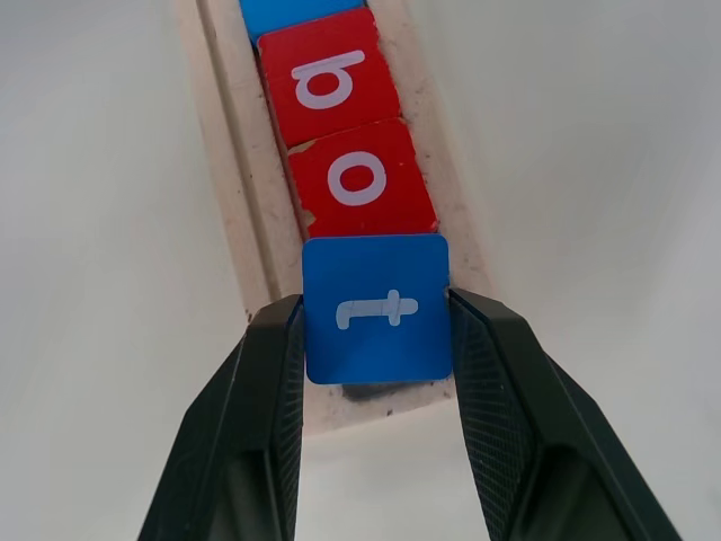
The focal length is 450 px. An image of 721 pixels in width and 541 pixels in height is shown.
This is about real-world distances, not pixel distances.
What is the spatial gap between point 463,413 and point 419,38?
0.097 meters

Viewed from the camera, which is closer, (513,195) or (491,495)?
(491,495)

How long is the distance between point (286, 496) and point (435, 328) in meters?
0.044

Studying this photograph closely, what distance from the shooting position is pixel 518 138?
118 millimetres

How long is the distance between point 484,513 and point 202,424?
51 millimetres

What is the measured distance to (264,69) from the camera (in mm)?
114

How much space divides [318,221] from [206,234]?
33 mm

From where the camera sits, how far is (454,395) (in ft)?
0.352

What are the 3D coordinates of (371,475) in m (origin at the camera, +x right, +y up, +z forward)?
(0.004, -0.047, 0.101)

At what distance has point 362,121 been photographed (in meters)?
0.110

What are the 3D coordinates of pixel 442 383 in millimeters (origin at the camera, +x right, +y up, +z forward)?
(21, -27, 107)

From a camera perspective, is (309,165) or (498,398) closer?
(498,398)

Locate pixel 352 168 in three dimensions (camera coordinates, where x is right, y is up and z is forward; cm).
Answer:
(0.0, 2.5, 10.9)

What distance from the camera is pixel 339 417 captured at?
0.348 feet

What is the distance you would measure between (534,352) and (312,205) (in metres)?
0.062

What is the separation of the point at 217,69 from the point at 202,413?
95 millimetres

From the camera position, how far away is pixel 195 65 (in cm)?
12.0

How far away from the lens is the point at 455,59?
0.121 m

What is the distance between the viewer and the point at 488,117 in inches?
4.66

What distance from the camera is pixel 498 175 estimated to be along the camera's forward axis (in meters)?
0.116
